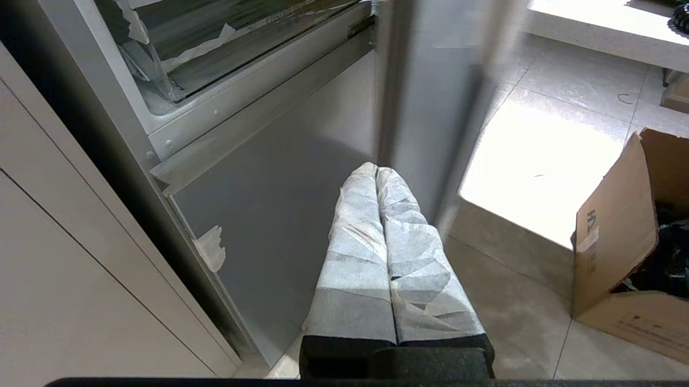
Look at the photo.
[request] What depth would a depth sensor at the camera report for the spot at pixel x=630, y=115? Tell me briefly.
[reply] Looks like 172.1 centimetres.
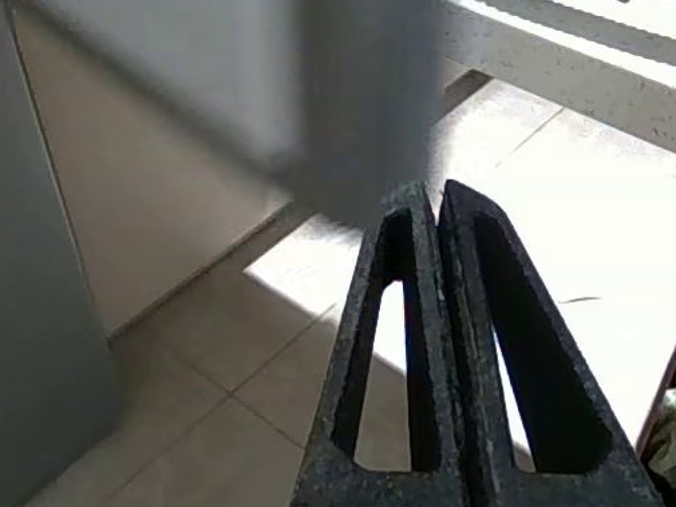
[request] What depth would a depth sensor at the camera report for the spot at pixel x=603, y=54? Tell me briefly.
[reply] Looks like 45.7 centimetres.
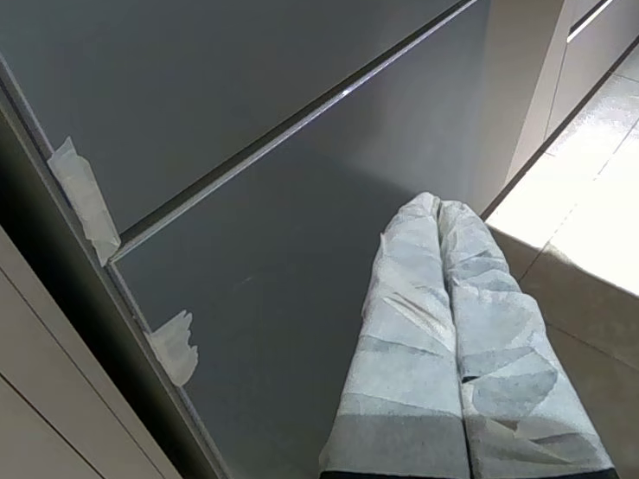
[request] What depth would a depth sensor at the camera report for the spot at pixel x=171, y=73? Tell me briefly.
[reply] Looks like 41.9 centimetres.
